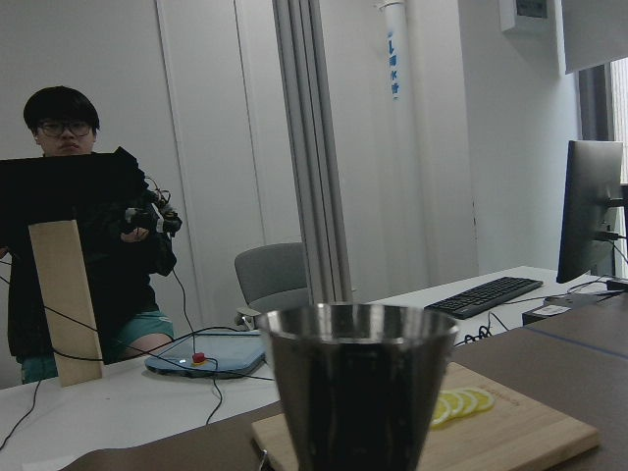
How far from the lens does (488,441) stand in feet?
1.63

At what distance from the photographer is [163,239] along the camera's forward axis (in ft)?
4.97

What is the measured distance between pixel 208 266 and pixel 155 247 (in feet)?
3.49

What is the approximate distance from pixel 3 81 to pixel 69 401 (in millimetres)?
1772

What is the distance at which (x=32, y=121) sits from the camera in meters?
1.37

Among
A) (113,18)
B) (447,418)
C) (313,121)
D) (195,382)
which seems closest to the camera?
(447,418)

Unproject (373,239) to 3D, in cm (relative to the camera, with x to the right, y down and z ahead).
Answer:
(39.0, 1.2, 302.9)

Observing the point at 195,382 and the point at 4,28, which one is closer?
the point at 195,382

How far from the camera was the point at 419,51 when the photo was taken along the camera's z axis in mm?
2622

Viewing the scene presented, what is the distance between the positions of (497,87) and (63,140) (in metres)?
2.16

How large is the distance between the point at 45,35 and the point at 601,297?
250.1 cm

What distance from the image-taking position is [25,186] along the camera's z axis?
104.3 cm

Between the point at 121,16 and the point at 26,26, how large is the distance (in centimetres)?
43.4

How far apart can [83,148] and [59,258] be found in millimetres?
470

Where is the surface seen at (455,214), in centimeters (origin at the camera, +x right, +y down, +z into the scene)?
(79.6, -13.3, 257.5)

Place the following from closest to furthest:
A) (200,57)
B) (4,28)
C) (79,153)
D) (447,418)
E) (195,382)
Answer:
(447,418), (195,382), (79,153), (4,28), (200,57)

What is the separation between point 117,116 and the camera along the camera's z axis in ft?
7.58

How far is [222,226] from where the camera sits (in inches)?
101.14

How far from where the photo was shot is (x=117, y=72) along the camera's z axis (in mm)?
2299

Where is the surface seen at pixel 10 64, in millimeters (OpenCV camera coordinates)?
(-1410, -806, 2100)

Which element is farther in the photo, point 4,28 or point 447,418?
point 4,28

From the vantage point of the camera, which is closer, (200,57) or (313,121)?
(313,121)

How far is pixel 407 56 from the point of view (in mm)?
2648
